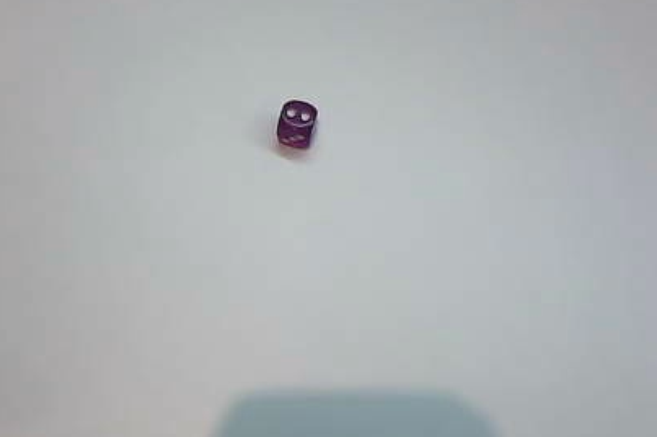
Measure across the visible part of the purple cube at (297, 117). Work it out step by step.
Real size ≈ 1.6 cm
Edges: (290, 147), (302, 99)
Size in pixels = sqrt((302 - 290)^2 + (147 - 99)^2) = 49 px
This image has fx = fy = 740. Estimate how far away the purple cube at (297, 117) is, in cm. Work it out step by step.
Distance = focal length * real size / size in pixels = 740 * 1.6 / 49 = 24.2 cm
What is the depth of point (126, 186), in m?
0.25
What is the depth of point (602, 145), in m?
0.26
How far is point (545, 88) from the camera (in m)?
0.27
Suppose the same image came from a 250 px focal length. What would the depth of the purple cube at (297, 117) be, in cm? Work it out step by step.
Distance = focal length * real size / size in pixels = 250 * 1.6 / 49 = 8.2 cm
